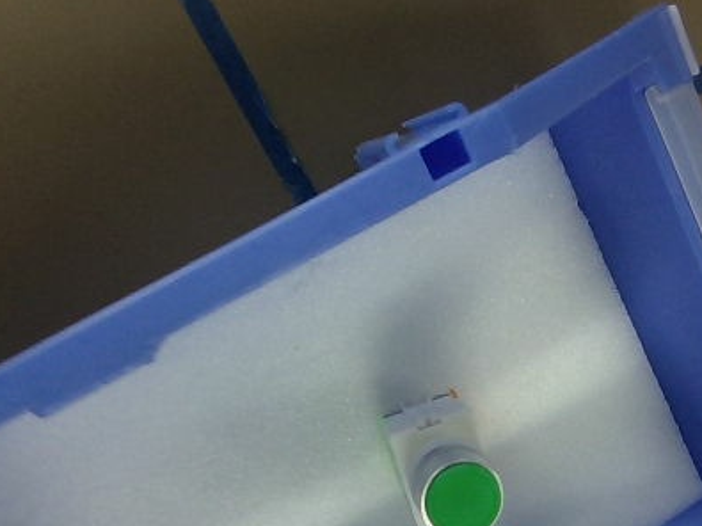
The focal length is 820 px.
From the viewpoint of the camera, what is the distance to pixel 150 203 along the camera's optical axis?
0.327 m

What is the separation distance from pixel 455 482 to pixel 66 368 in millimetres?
153

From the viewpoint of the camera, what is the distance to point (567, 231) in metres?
0.327

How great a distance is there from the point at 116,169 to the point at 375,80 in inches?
4.15

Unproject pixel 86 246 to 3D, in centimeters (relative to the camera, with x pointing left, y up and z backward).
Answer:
(10.2, 0.6, -32.7)

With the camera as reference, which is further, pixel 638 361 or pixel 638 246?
pixel 638 361

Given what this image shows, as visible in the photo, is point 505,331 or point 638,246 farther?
point 505,331

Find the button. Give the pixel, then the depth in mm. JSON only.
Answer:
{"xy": [459, 496], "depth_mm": 295}

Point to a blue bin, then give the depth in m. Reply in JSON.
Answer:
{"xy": [672, 240], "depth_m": 0.279}

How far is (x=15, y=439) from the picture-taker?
12.36 inches

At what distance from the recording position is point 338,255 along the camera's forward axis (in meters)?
0.320

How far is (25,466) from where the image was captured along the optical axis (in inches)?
12.41

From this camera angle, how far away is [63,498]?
0.318 m

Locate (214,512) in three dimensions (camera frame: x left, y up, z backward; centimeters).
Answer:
(5.4, -9.9, -32.4)

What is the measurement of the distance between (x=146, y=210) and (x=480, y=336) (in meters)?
0.140

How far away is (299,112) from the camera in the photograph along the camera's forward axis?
32.7cm

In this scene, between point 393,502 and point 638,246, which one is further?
point 393,502

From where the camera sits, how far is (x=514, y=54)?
0.330 m
